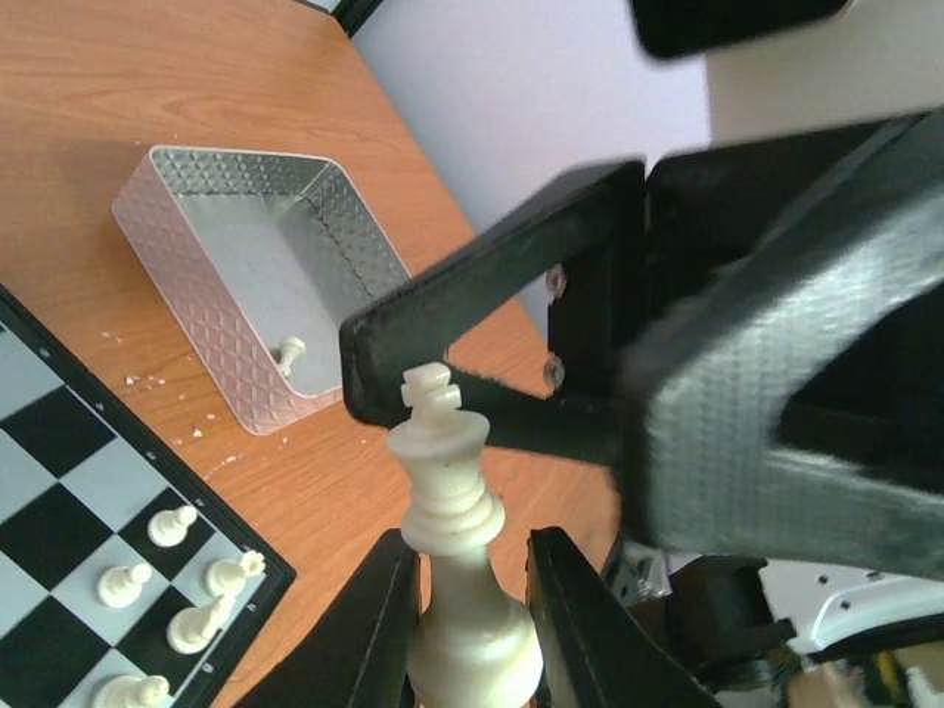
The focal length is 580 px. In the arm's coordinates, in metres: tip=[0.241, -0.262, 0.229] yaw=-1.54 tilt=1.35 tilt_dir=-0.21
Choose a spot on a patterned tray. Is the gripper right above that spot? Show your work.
Patterned tray: pixel (192, 295)
Going straight down, the gripper lands: below the picture
Gap right in the picture ≈ -0.037 m
Gap up in the picture ≈ 0.211 m
Picture right, in the arm's axes = (cos(yaw), sin(yaw)) = (cos(-1.54), sin(-1.54)) = (0.031, -1.000)
Picture up, in the arm's axes = (-sin(yaw), cos(yaw)) = (1.000, 0.031)
Move = gap right * picture right + gap up * picture up = -0.037 * (0.031, -1.000) + 0.211 * (1.000, 0.031) = (0.210, 0.044) m
New position = tip + move = (0.241, -0.262) + (0.210, 0.044) = (0.451, -0.218) m
Distance to move = sqrt(0.210^2 + 0.044^2) = 0.215 m
Lined up (within 0.02 m)? 0.215 >= 0.02, so no
